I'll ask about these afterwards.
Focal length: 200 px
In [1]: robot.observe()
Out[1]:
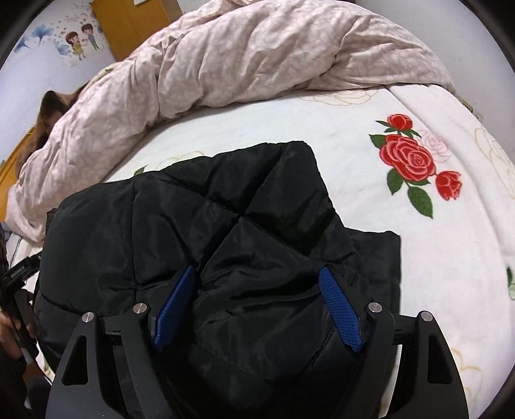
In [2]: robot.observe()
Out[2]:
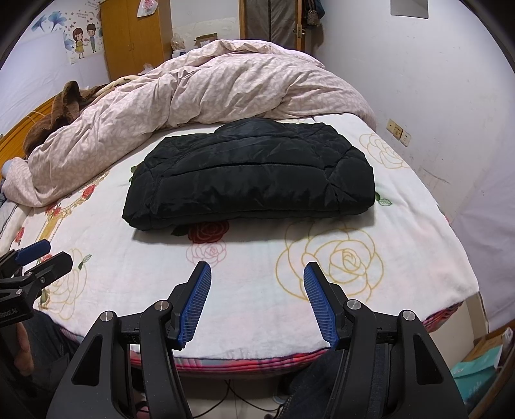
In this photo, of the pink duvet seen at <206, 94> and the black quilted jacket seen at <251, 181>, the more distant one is the pink duvet.
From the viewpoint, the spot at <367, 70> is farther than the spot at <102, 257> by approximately 78 cm.
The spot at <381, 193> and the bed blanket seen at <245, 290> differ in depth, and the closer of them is the bed blanket seen at <245, 290>.
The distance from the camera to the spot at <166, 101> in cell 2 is 59 cm.
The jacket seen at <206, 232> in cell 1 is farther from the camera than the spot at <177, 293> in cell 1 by 4 cm.
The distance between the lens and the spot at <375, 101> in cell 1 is 28 cm.
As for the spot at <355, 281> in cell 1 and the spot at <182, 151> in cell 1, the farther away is the spot at <182, 151> in cell 1.
